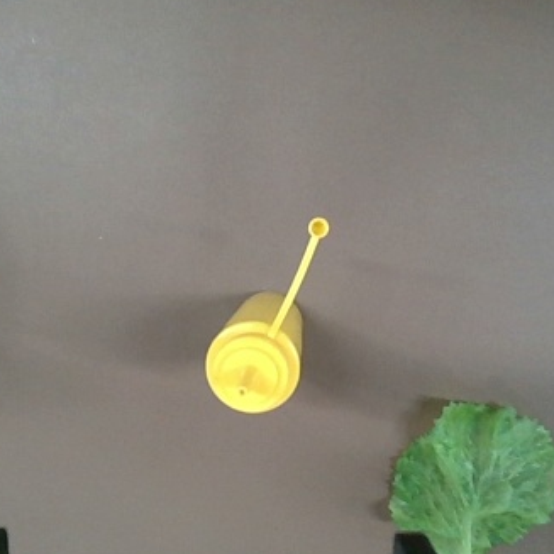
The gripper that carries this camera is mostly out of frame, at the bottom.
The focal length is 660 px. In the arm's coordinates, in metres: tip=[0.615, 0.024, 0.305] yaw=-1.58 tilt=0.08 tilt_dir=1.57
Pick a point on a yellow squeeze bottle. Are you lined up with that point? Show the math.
Yellow squeeze bottle: pixel (254, 358)
Spot straight below the gripper: (250, 396)
Error right in the picture ≈ 0.002 m
Error up in the picture ≈ 0.019 m
Picture right, in the arm's axes = (cos(yaw), sin(yaw)) = (cos(-1.58), sin(-1.58)) = (-0.009, -1.000)
Picture up, in the arm's axes = (-sin(yaw), cos(yaw)) = (1.000, -0.009)
Move = error right * picture right + error up * picture up = 0.002 * (-0.009, -1.000) + 0.019 * (1.000, -0.009) = (0.019, -0.002) m
New position = tip + move = (0.615, 0.024) + (0.019, -0.002) = (0.634, 0.022) m
Length of the move = sqrt(0.019^2 + (-0.002)^2) = 0.019 m
Lined up (within 0.02 m)? 0.019 < 0.02, so yes
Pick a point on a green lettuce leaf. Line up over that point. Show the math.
Green lettuce leaf: pixel (485, 476)
Spot straight below the gripper: (250, 396)
Error right in the picture ≈ 0.152 m
Error up in the picture ≈ -0.091 m
Picture right, in the arm's axes = (cos(yaw), sin(yaw)) = (cos(-1.58), sin(-1.58)) = (-0.009, -1.000)
Picture up, in the arm's axes = (-sin(yaw), cos(yaw)) = (1.000, -0.009)
Move = error right * picture right + error up * picture up = 0.152 * (-0.009, -1.000) + (-0.091) * (1.000, -0.009) = (-0.092, -0.151) m
New position = tip + move = (0.615, 0.024) + (-0.092, -0.151) = (0.523, -0.127) m
Length of the move = sqrt((-0.092)^2 + (-0.151)^2) = 0.177 m
Lined up already (within 0.02 m)? 0.177 >= 0.02, so no
